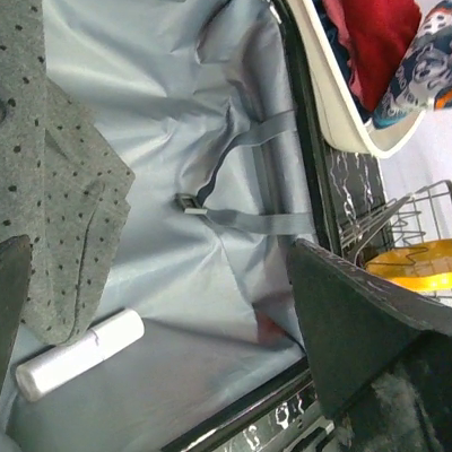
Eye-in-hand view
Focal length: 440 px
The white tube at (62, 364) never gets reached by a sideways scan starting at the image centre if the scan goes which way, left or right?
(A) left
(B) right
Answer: B
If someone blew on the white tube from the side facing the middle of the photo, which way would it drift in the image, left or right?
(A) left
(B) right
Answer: A
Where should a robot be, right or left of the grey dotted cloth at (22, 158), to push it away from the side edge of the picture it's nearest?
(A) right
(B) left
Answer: B
